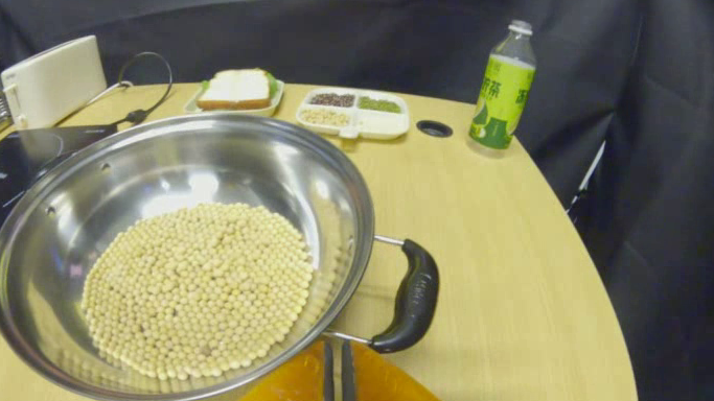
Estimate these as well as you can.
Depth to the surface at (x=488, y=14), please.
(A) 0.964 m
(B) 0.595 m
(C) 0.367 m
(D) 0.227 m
B
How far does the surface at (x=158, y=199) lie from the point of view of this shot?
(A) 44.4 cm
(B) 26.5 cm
B
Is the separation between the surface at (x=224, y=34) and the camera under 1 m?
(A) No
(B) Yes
B
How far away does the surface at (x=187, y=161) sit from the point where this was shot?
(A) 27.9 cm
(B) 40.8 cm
A
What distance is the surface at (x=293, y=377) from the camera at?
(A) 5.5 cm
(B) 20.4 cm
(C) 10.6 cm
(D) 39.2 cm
C
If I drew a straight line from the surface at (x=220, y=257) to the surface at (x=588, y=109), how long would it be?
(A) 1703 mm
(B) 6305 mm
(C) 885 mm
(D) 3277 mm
C
